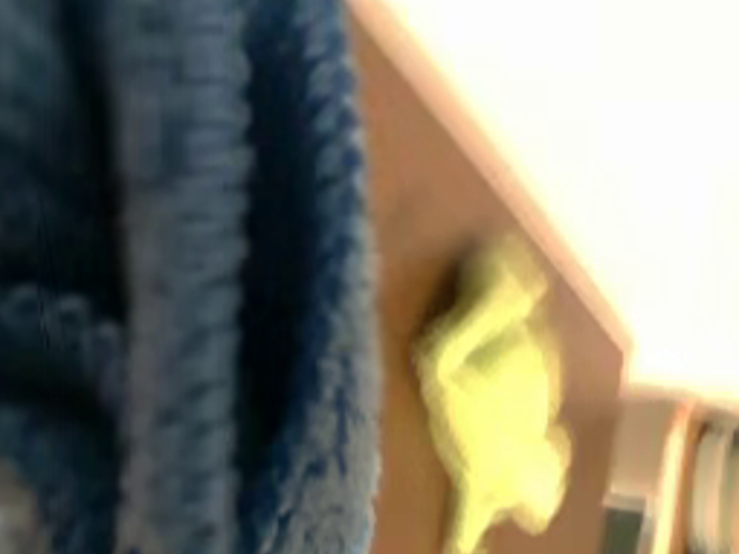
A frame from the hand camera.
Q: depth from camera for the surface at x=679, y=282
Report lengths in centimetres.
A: 89.8 centimetres
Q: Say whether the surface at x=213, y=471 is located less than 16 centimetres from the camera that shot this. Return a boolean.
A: true
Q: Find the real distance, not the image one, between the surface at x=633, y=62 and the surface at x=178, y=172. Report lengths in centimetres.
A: 54.3 centimetres
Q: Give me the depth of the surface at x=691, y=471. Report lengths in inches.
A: 51.6 inches
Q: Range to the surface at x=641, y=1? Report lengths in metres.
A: 0.518 metres
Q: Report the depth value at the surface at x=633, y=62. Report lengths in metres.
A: 0.571 metres
